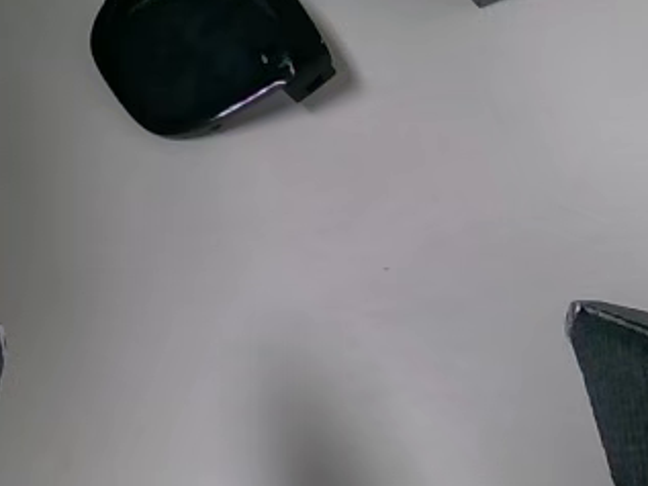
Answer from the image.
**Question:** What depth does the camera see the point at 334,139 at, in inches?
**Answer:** It's roughly 8.4 in from the lens.

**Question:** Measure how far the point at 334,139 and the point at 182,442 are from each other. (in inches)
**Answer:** 3.5 in or so.

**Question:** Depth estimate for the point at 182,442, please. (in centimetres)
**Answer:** About 16.8 cm from the camera.

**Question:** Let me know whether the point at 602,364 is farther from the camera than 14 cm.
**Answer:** No

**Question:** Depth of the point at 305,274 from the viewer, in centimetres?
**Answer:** Around 19.2 cm.

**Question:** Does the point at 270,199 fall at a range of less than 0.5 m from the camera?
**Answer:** Yes

